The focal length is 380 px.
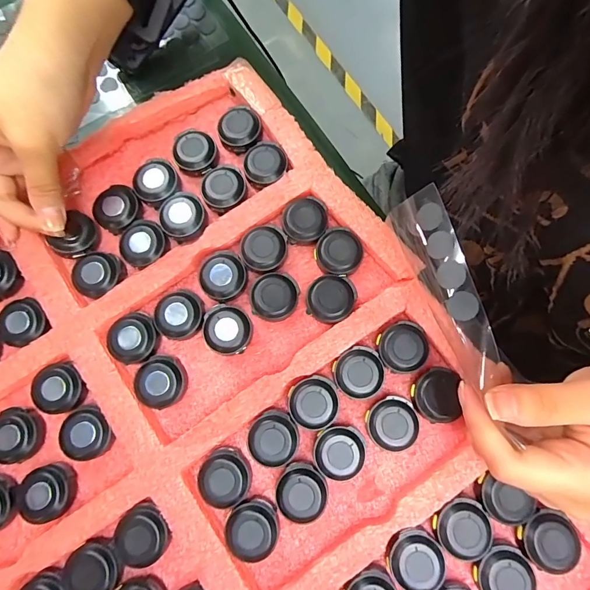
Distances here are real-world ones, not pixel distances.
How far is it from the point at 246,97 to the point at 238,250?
0.346ft

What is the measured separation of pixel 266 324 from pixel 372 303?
66mm

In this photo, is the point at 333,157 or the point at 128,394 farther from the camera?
the point at 333,157

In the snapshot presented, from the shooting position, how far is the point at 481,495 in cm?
20.8

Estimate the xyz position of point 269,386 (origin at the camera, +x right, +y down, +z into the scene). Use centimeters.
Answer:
(-1.5, 5.3, 21.9)

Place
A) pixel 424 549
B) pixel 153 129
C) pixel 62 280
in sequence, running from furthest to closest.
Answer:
pixel 153 129
pixel 62 280
pixel 424 549

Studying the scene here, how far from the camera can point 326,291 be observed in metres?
0.228

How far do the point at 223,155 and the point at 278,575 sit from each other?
0.851 feet

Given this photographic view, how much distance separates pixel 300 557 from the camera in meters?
0.210

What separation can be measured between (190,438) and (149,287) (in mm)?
93

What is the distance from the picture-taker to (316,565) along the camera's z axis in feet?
0.660

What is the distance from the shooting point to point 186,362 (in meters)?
0.233

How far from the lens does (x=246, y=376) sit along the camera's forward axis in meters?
0.230

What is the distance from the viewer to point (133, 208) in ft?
0.800

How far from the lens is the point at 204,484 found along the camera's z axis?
0.680 feet

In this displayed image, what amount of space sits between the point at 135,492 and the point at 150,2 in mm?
305

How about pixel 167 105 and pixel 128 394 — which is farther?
pixel 167 105

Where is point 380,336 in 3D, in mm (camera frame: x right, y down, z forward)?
(52, 25, 228)

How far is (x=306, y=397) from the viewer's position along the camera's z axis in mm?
215

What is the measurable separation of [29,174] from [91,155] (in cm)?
5.5

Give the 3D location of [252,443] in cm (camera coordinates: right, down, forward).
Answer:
(-2.4, 8.4, 21.2)

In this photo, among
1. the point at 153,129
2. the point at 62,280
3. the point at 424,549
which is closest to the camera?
the point at 424,549

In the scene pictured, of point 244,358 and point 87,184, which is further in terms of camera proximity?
point 87,184
